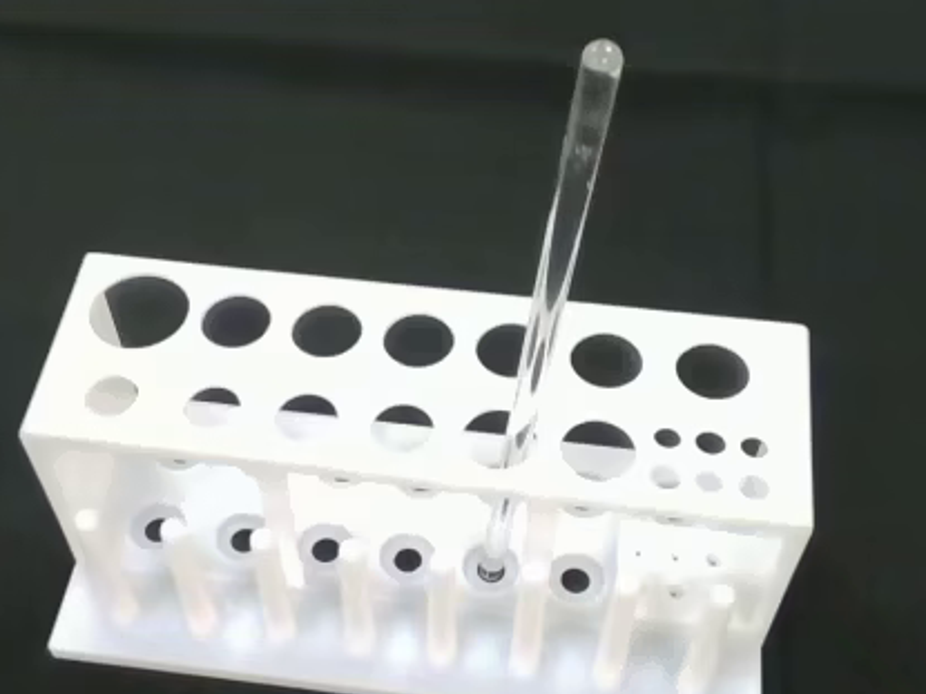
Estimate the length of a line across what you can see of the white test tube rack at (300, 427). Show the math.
Physical size ≈ 22.6 cm
Opposite edges: (33, 461), (805, 539)
Apparent size = √((805 − 33)² + (539 − 461)²) = 776 px
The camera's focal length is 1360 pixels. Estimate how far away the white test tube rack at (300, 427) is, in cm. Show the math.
Depth = focal length × physical size ÷ apparent size = 1360 × 22.6 ÷ 776 = 39.6 cm
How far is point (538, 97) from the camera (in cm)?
60.3
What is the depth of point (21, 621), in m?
0.459
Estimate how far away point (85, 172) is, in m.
0.580
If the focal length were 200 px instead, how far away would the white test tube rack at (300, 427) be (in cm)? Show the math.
Depth = focal length × physical size ÷ apparent size = 200 × 22.6 ÷ 776 = 5.8 cm
